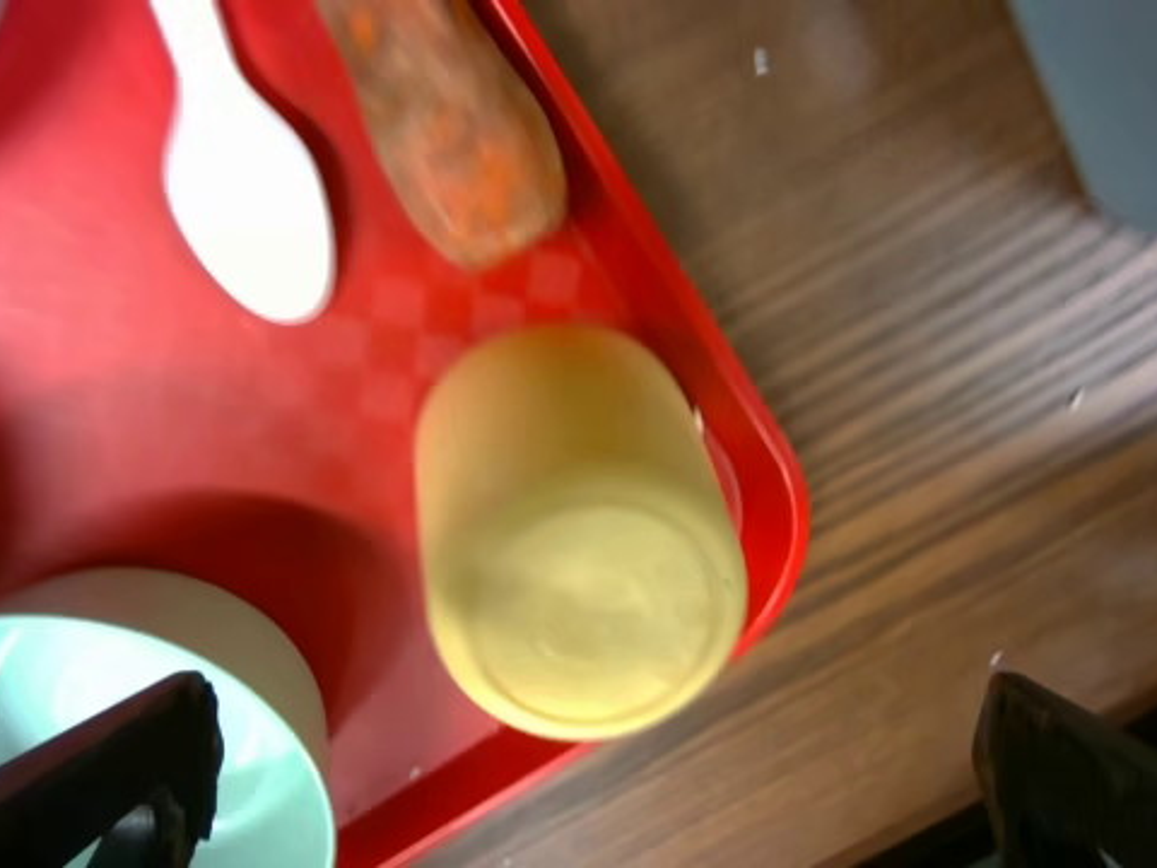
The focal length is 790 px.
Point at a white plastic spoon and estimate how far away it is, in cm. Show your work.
Location: (242, 172)
Endpoints: (167, 196), (289, 127)
Size in the image = √((289 − 167)² + (196 − 127)²) = 140 px
Physical size ≈ 3.2 cm
Distance from the camera = focal length × physical size / size in the image = 790 × 3.2 / 140 = 18.1 cm
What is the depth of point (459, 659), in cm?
13.6
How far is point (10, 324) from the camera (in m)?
0.188
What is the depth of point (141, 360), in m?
0.194
